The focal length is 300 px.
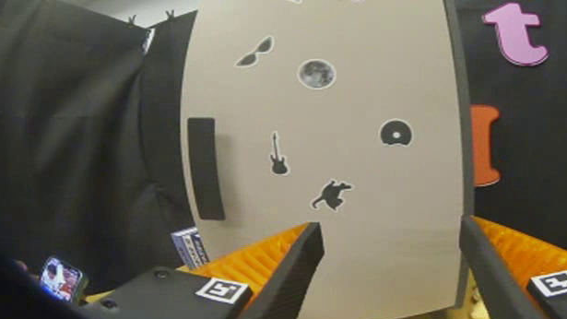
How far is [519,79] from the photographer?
69.1 cm

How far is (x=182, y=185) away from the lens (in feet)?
4.17

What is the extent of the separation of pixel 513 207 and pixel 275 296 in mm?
937

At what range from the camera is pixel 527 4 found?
2.143ft

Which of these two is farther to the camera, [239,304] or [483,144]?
[483,144]

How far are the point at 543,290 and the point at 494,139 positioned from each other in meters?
0.89

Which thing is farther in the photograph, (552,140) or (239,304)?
(552,140)

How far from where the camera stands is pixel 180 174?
127.7cm

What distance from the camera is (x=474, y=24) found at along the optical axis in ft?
2.47

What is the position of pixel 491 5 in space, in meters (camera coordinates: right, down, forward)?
(0.674, -0.607, 0.720)

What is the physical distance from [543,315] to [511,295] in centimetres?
1.6

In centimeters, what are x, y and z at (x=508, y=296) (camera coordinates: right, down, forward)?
(6.4, 5.4, 6.7)

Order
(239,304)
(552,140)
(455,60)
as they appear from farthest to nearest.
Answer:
(552,140) > (455,60) > (239,304)

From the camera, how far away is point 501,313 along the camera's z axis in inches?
2.83

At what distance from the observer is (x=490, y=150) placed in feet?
2.45

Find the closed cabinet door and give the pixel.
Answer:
(330, 147)

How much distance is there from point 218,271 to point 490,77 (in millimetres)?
965

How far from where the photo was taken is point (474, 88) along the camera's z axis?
2.506 ft
